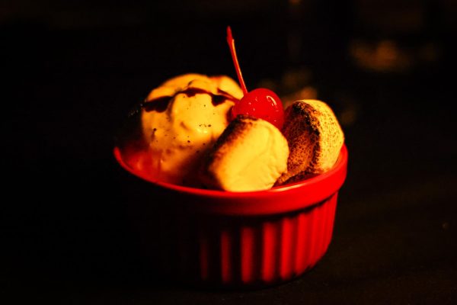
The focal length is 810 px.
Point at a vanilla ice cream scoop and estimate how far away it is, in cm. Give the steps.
Location: (184, 124)
Endpoints: (151, 177), (215, 76)
Apparent size = √((215 - 151)² + (177 - 76)²) = 120 px
Physical size ≈ 4.7 cm
Distance from the camera = focal length · physical size / apparent size = 810 · 4.7 / 120 = 31.7 cm
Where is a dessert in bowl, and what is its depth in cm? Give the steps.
Location: (231, 180)
Endpoints: (123, 134), (331, 223)
Apparent size = √((331 - 123)² + (223 - 134)²) = 226 px
Physical size ≈ 8.7 cm
Distance from the camera = focal length · physical size / apparent size = 810 · 8.7 / 226 = 31.2 cm
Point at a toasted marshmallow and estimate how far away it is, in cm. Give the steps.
Location: (247, 156)
Endpoints: (204, 182), (282, 135)
Apparent size = √((282 - 204)² + (182 - 135)²) = 91 px
Physical size ≈ 3.3 cm
Distance from the camera = focal length · physical size / apparent size = 810 · 3.3 / 91 = 29.4 cm
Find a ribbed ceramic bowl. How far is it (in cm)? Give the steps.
Location: (235, 228)
Endpoints: (139, 230), (331, 226)
Apparent size = √((331 - 139)² + (230 - 226)²) = 192 px
Physical size ≈ 7.4 cm
Distance from the camera = focal length · physical size / apparent size = 810 · 7.4 / 192 = 31.2 cm
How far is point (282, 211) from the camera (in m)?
0.303
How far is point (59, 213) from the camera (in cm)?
37.8
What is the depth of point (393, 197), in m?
0.388
